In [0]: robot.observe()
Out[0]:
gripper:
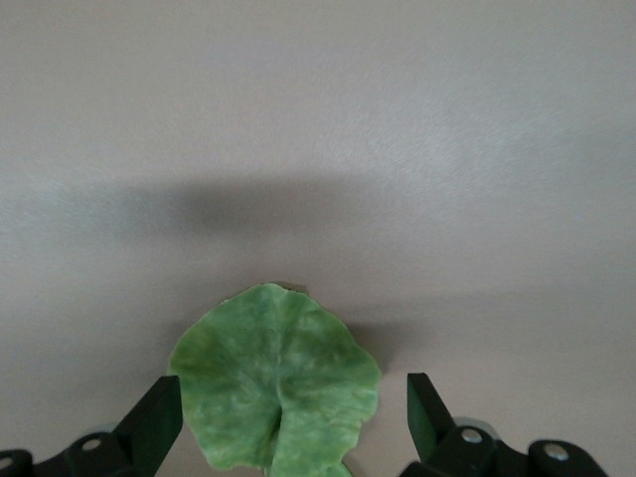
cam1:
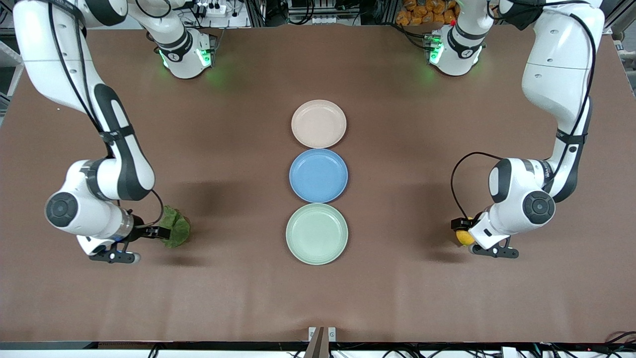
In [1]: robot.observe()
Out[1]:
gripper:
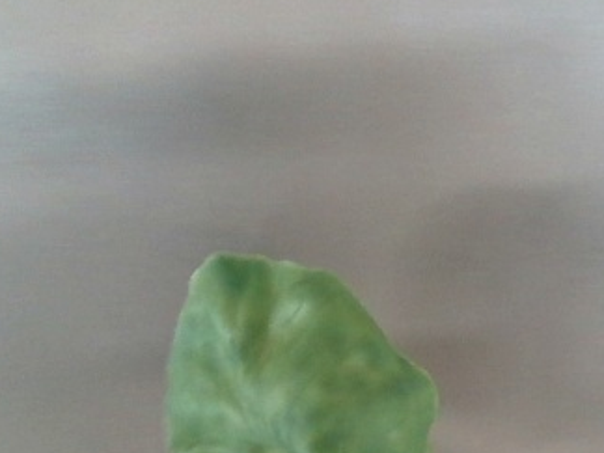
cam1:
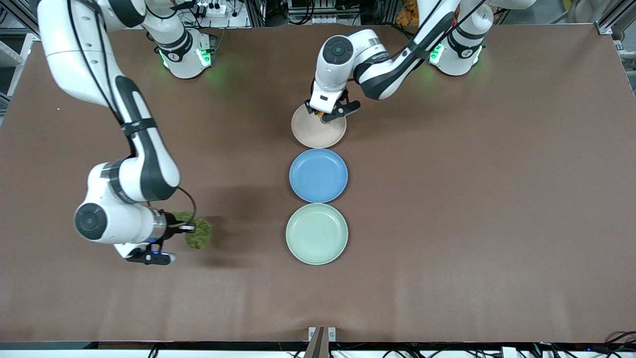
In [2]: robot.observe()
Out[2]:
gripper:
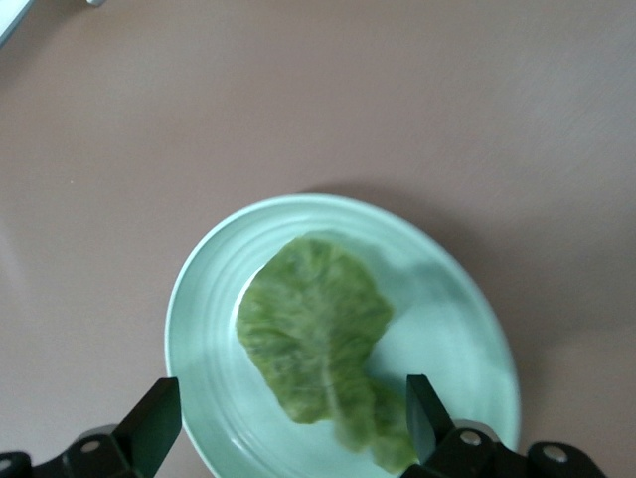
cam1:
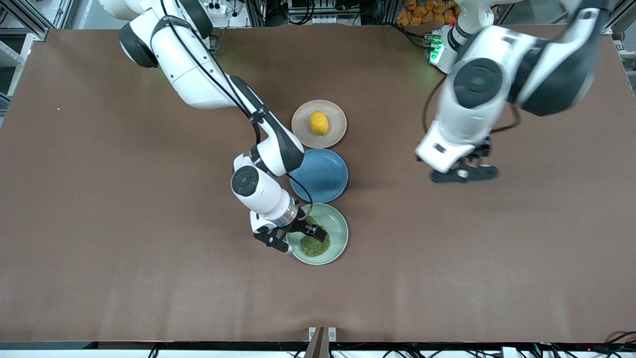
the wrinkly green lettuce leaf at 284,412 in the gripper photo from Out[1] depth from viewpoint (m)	0.147
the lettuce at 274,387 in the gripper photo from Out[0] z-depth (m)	0.219
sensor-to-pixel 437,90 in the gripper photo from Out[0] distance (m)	0.196
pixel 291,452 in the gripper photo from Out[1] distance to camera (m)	0.147
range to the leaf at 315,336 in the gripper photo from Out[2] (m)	0.206
